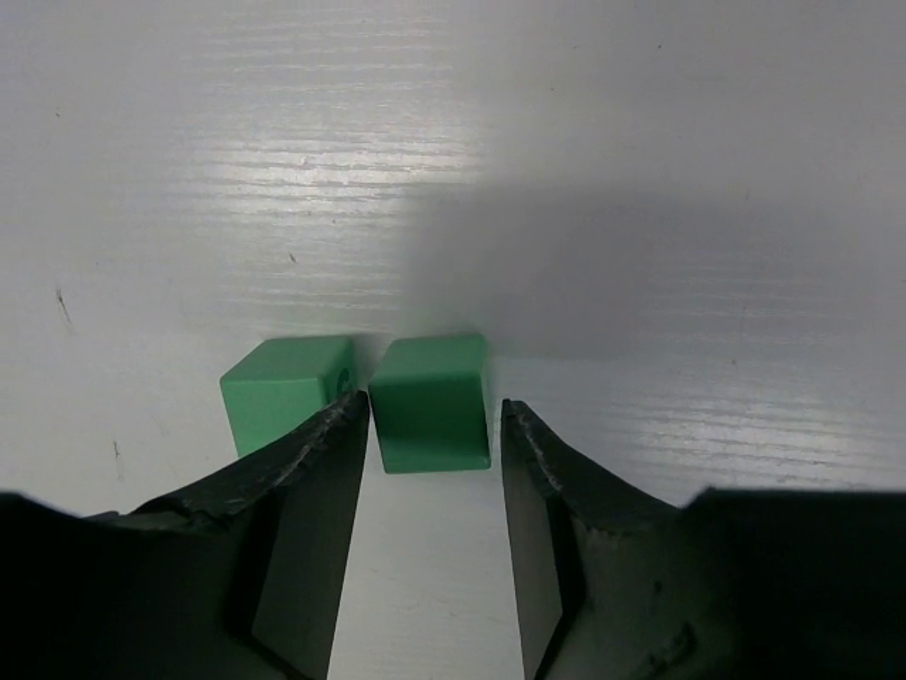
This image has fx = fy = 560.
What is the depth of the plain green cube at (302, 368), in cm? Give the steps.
True span: about 4.1 cm
Opposite edges: (229, 418), (349, 337)
Span in the image = sqrt((349 - 229)^2 + (418 - 337)^2) = 145 px
Distance = focal length * true span / span in the image = 560 * 4.1 / 145 = 15.8 cm
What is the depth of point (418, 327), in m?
0.170
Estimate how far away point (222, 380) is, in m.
0.150
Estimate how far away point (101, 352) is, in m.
0.184
